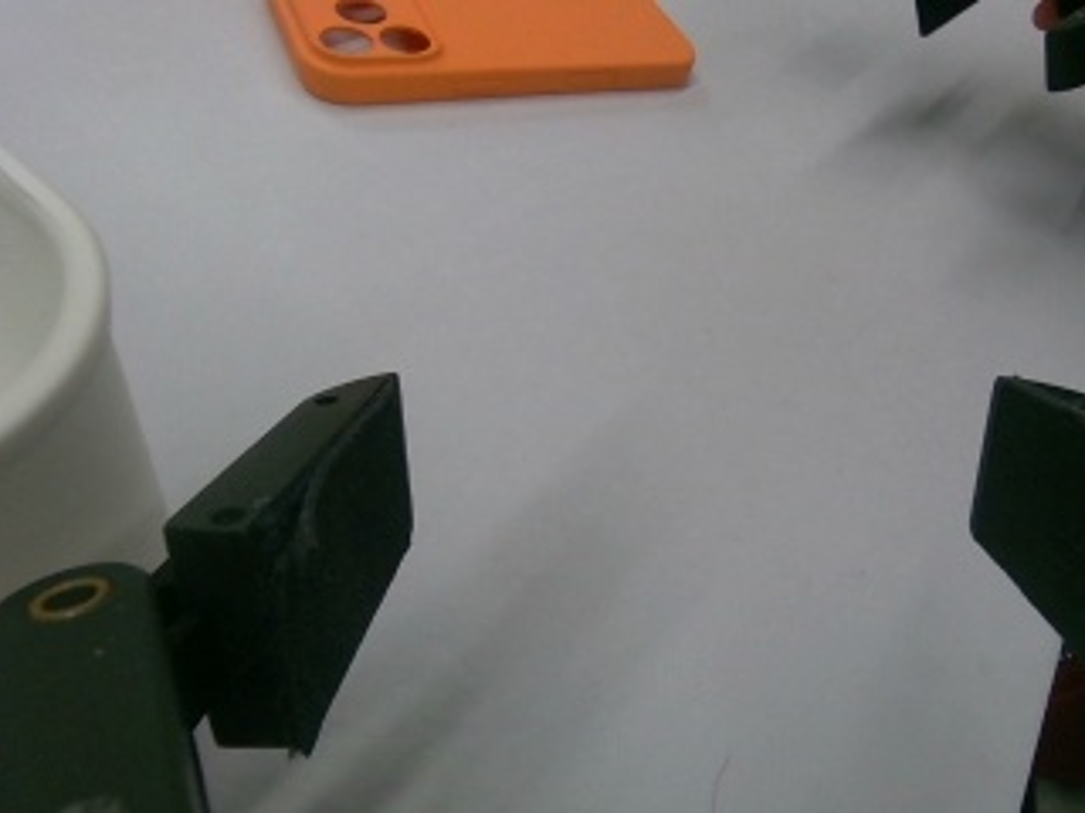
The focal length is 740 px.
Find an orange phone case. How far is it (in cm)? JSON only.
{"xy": [374, 49], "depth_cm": 24.4}
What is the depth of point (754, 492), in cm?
18.7
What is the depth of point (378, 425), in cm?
9.2
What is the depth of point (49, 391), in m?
0.06
